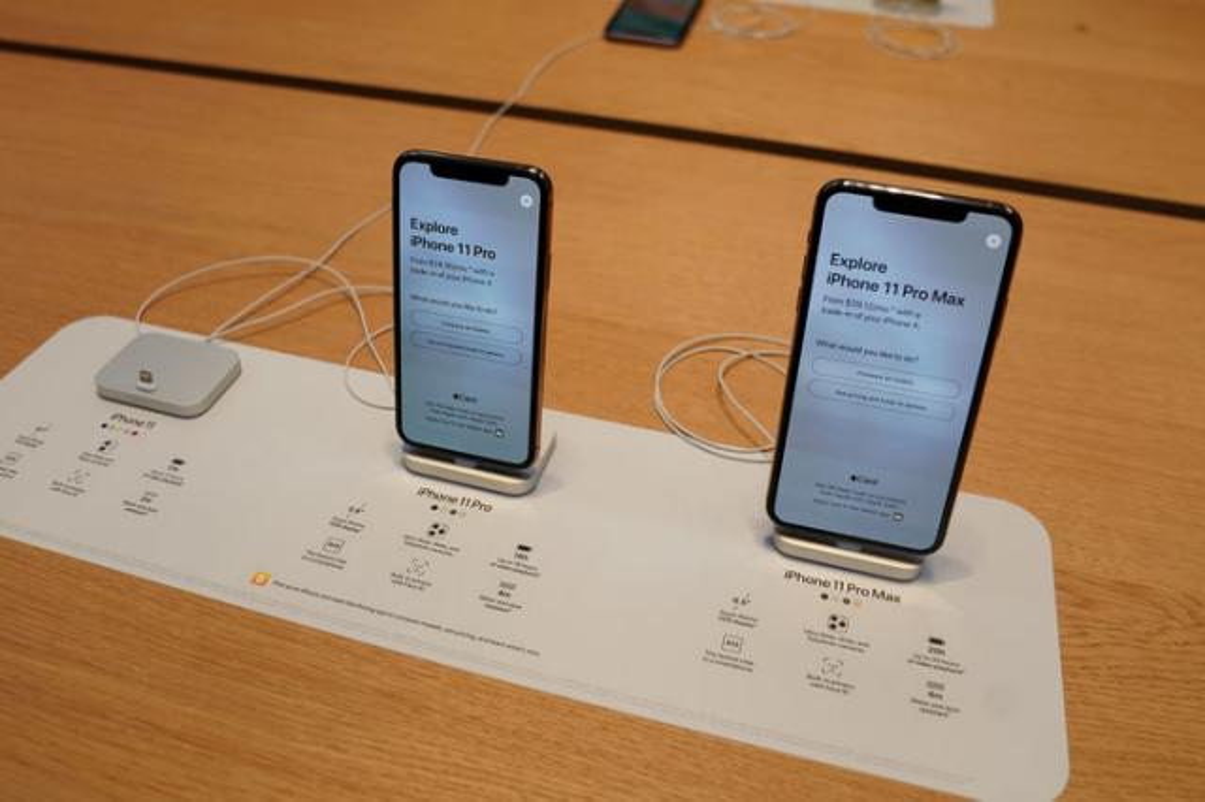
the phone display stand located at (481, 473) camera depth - 72.8 cm.
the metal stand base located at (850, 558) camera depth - 69.6 cm.
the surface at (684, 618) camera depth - 67.6 cm.
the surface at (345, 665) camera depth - 65.6 cm.
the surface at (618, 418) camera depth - 77.7 cm.
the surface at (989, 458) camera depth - 76.2 cm.
